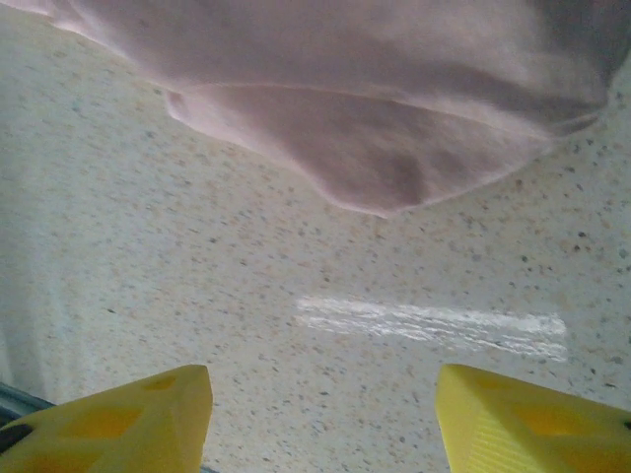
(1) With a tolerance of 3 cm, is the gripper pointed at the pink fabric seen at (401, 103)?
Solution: No.
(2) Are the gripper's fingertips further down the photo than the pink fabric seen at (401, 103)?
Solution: Yes.
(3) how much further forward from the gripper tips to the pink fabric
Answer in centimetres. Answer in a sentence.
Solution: To be level with the pink fabric, the gripper must still advance 9.7 cm.
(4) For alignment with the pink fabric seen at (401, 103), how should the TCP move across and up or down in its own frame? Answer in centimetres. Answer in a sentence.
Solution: In the end effector's frame, pointing the fingers straight at the pink fabric seen at (401, 103) calls for a shift of 3.3 cm right and 5.3 cm up.
